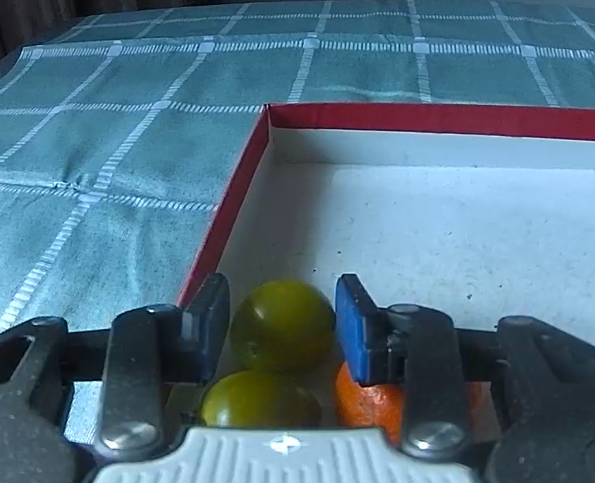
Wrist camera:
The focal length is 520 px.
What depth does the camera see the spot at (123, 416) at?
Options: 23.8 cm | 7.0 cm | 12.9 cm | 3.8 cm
7.0 cm

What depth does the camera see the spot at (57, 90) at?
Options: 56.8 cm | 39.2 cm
39.2 cm

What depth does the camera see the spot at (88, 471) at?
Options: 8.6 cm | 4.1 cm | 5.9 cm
5.9 cm

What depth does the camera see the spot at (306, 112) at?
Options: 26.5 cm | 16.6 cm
26.5 cm

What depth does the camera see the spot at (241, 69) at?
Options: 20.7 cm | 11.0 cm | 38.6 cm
38.6 cm

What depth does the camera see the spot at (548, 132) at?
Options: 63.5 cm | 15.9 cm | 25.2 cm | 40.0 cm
25.2 cm

